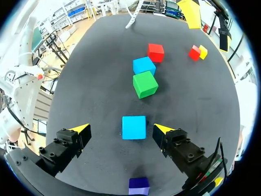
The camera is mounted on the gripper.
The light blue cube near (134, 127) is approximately 2.9 centimetres in width.
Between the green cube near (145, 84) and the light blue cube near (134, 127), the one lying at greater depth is the green cube.
